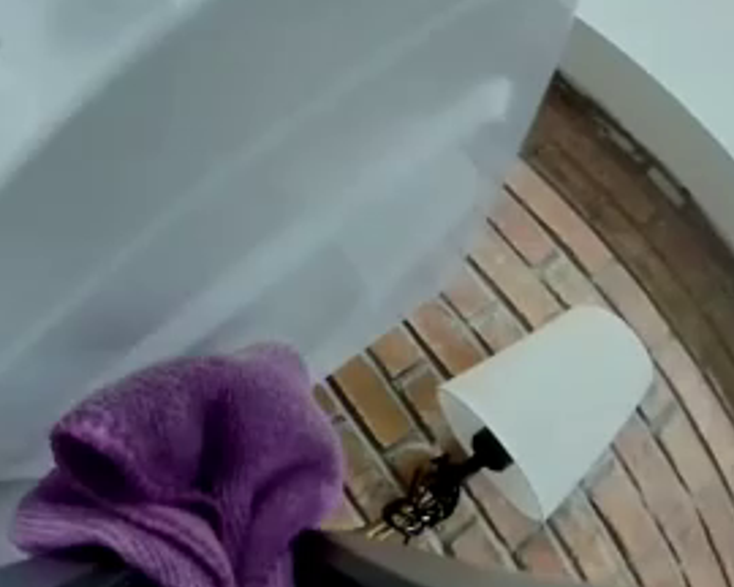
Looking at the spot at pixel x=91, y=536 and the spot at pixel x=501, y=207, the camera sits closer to the spot at pixel x=91, y=536.
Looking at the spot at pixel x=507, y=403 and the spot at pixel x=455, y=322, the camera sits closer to the spot at pixel x=507, y=403.
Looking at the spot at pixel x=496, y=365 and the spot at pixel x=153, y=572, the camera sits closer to the spot at pixel x=153, y=572.
